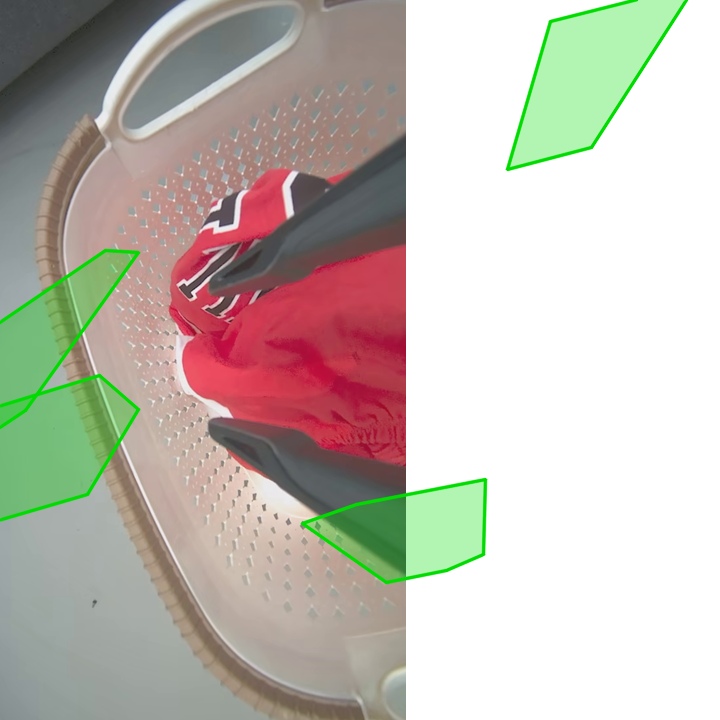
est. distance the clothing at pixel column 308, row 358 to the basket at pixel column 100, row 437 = 100 millimetres
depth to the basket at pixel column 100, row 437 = 144 millimetres
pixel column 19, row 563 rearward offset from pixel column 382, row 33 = 221 millimetres
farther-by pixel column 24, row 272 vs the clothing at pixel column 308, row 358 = 199 millimetres
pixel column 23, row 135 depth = 335 millimetres
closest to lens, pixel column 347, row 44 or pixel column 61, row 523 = Pixel column 347, row 44
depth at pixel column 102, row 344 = 169 millimetres
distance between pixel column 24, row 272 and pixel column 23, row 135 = 157 millimetres
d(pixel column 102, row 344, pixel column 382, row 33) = 203 millimetres
